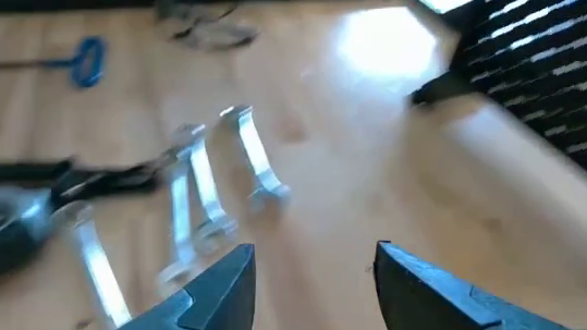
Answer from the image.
What lateral correction lines the TCP up with the wrench at column 271, row 190?
Options: 0.02m left | 0.02m right

0.02m left

